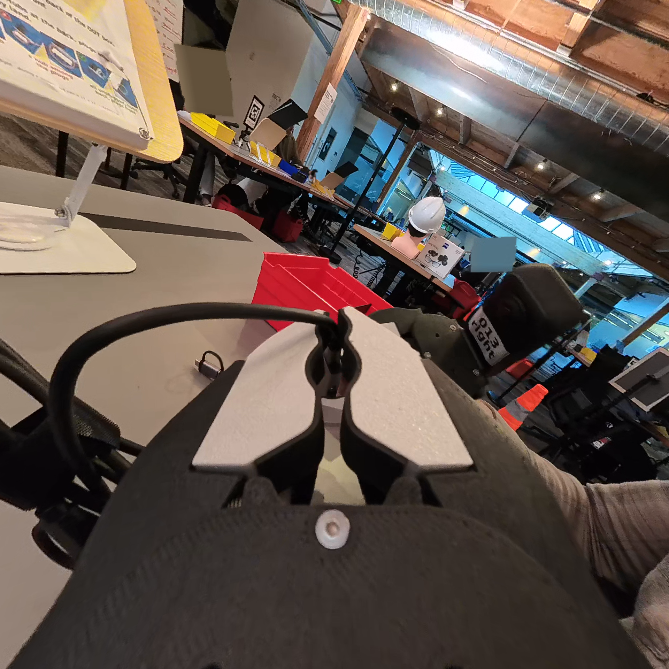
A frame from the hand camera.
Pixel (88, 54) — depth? Looks like 31.1 centimeters.
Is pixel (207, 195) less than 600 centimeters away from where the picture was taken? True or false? true
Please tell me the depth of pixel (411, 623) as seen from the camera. Looks like 3.9 centimeters.
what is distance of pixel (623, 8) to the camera 249.2 centimeters, roughly.
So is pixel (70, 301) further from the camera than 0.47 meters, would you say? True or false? false
